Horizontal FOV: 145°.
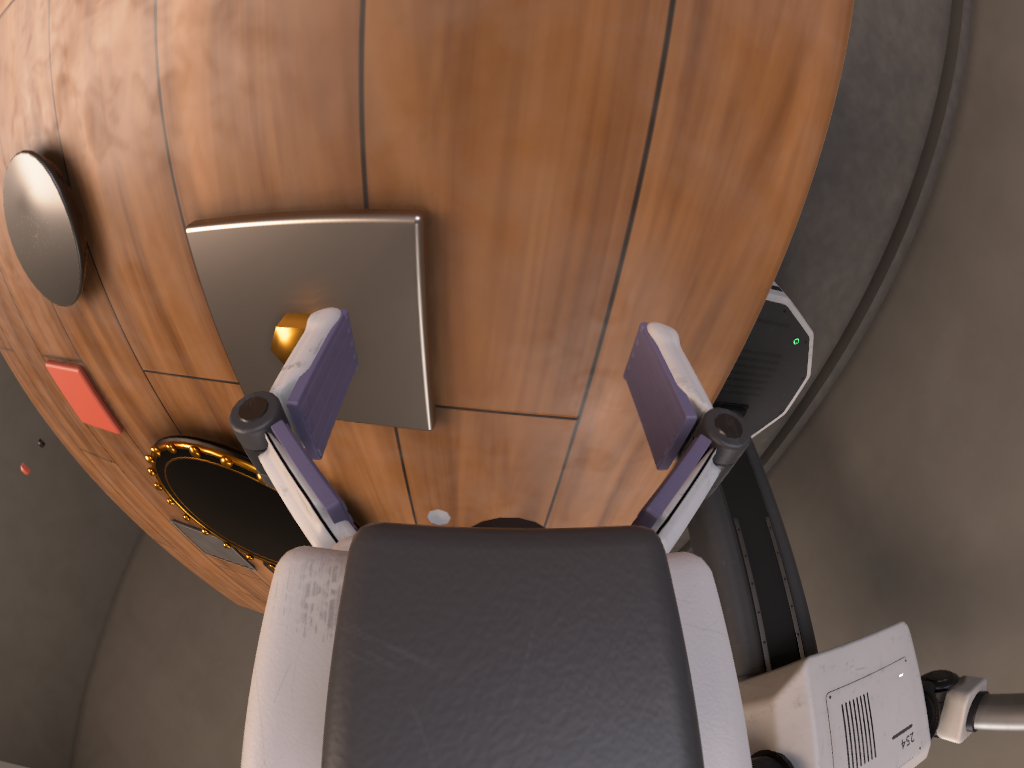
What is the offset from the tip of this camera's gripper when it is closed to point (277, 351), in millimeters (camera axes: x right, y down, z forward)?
(-118, -3, 54)

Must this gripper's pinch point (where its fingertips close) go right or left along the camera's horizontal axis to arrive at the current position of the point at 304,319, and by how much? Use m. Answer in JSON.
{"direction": "left", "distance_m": 0.101}

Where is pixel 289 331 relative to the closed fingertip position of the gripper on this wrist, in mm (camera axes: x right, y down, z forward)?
(-107, -12, 48)

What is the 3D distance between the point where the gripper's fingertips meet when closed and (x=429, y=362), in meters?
0.089

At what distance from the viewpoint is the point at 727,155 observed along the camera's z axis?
0.139 metres

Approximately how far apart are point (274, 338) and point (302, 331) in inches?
0.80

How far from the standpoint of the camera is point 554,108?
0.441ft

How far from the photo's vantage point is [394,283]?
7.08 inches

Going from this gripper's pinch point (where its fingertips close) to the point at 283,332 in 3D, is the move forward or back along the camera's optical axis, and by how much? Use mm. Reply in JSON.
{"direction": "forward", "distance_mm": 48}

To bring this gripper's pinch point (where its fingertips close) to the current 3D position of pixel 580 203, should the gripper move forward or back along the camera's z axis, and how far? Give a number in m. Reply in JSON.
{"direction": "forward", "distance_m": 0.026}

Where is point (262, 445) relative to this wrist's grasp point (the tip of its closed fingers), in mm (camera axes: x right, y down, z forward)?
(-55, 30, -49)

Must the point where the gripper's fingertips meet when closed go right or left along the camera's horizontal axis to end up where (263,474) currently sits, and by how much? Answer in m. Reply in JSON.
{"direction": "left", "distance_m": 0.062}

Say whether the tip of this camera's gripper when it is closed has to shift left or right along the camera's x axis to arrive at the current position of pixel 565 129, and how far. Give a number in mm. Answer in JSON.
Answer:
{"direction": "right", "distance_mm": 28}

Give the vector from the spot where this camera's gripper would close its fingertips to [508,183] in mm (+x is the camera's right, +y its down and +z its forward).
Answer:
(5, -71, 22)

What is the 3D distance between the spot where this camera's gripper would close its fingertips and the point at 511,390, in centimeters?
10.6

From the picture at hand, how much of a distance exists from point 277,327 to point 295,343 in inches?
0.54

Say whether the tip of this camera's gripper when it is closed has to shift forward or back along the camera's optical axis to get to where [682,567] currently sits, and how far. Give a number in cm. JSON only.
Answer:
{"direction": "back", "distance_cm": 8.1}

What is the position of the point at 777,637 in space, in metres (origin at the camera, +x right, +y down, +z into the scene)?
(0.479, 0.457, 0.519)

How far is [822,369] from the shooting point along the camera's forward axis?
116.8cm

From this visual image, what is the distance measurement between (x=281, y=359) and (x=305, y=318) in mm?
27
